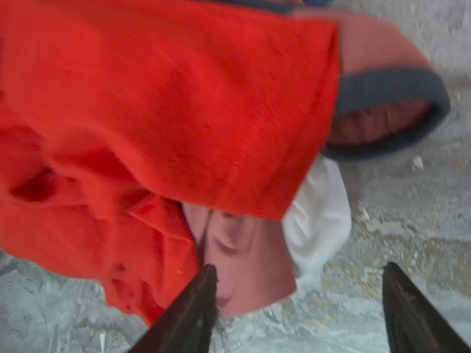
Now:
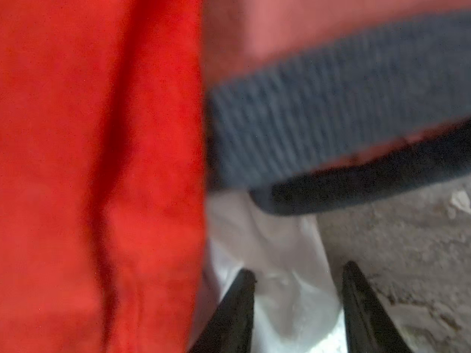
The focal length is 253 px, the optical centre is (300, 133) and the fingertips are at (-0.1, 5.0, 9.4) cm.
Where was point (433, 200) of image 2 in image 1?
[404, 162]
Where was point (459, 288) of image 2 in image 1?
[417, 208]
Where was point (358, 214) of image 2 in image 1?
[364, 173]
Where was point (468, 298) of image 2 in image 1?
[421, 213]
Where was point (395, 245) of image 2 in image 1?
[383, 188]
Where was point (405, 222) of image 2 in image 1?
[389, 175]
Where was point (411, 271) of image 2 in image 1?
[391, 202]
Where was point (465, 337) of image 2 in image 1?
[420, 236]
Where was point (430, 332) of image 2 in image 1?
[402, 236]
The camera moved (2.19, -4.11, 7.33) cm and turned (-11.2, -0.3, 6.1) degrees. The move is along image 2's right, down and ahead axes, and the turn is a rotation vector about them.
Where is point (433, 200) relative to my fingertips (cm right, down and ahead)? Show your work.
In image 1: (404, 162)
Lens distortion: small
Corrected for the turn = (404, 162) rotated by (11.2, 0.3, -6.1) degrees = (406, 101)
Shift in y = 101 − 200 = -99 px
Pixels from centre = 101 − 133 = -32 px
Depth = (focal length × move down − pixels from centre × move ahead) / shift = (253 × (-4.11) − (-32) × 7.33) / (-99) = (-1039.83 − (-234.56)) / (-99) = -805.27 / (-99) = 8.1 cm
Right of the camera ≈ 4.3 cm
Down from the camera ≈ 2.0 cm
From the fingertips = (right, down, depth) − fingertips = (4.3, 2.0, 8.1) − (-0.1, 5.0, 9.4) = (4.4, -3.0, -1.3) cm
If I closed now, would that point be between the fingertips? no
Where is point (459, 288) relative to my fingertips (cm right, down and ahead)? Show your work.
In image 1: (417, 208)
Lens distortion: small
Corrected for the turn = (417, 208) rotated by (11.2, 0.3, -6.1) degrees = (419, 144)
Shift in y = 144 − 288 = -144 px
Pixels from centre = 144 − 133 = 11 px
Depth = (focal length × move down − pixels from centre × move ahead) / shift = (253 × (-4.11) − 11 × 7.33) / (-144) = (-1039.83 − 80.63) / (-144) = -1120.46 / (-144) = 7.8 cm
Right of the camera ≈ 4.9 cm
Down from the camera ≈ 4.5 cm
From the fingertips = (right, down, depth) − fingertips = (4.9, 4.5, 7.8) − (-0.1, 5.0, 9.4) = (5.0, -0.5, -1.6) cm
If I closed now, would that point be between the fingertips? no
